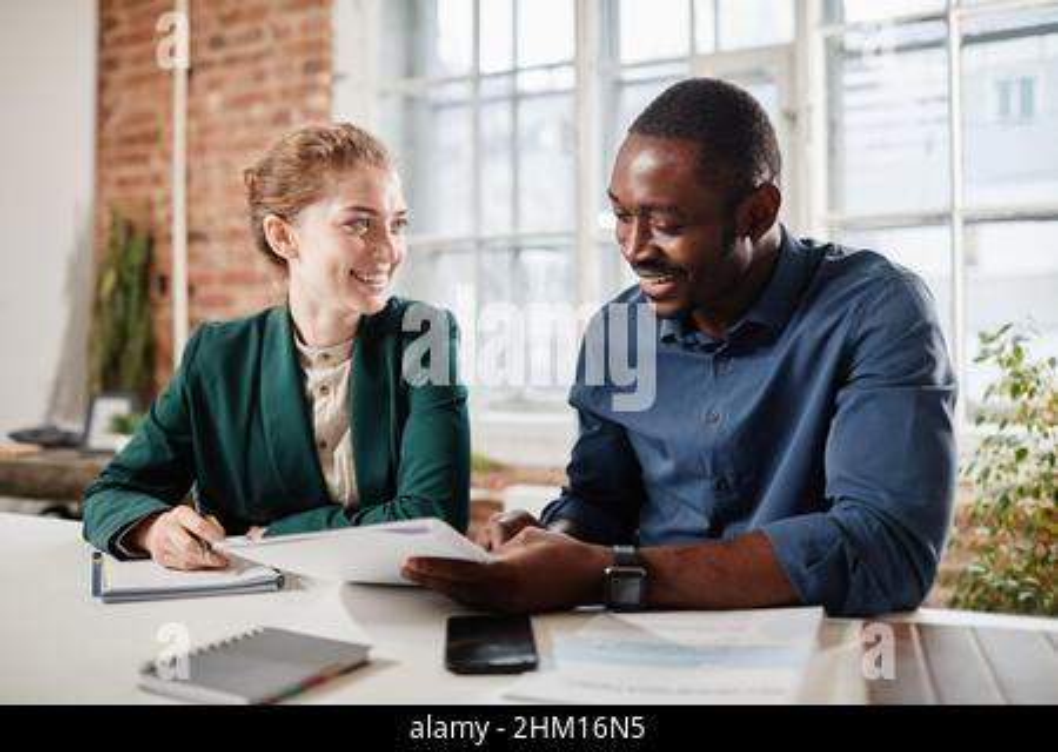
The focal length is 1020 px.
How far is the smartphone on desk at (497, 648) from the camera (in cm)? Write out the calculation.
Edge pixels: (444, 644), (536, 645)
Actual size ≈ 8.1 cm
Apparent size = √((536 − 444)² + (645 − 644)²) = 92 px
Depth = focal length × actual size ÷ apparent size = 1020 × 8.1 ÷ 92 = 89.8 cm
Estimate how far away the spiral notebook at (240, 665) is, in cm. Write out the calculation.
Edge pixels: (139, 682), (369, 650)
Actual size ≈ 19.0 cm
Apparent size = √((369 − 139)² + (682 − 650)²) = 232 px
Depth = focal length × actual size ÷ apparent size = 1020 × 19.0 ÷ 232 = 83.5 cm
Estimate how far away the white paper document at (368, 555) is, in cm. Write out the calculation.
Edge pixels: (233, 560), (468, 538)
Actual size ≈ 23.7 cm
Apparent size = √((468 − 233)² + (560 − 538)²) = 236 px
Depth = focal length × actual size ÷ apparent size = 1020 × 23.7 ÷ 236 = 102.4 cm
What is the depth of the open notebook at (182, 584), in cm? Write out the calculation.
Edge pixels: (91, 574), (284, 586)
Actual size ≈ 22.4 cm
Apparent size = √((284 − 91)² + (586 − 574)²) = 193 px
Depth = focal length × actual size ÷ apparent size = 1020 × 22.4 ÷ 193 = 118.4 cm
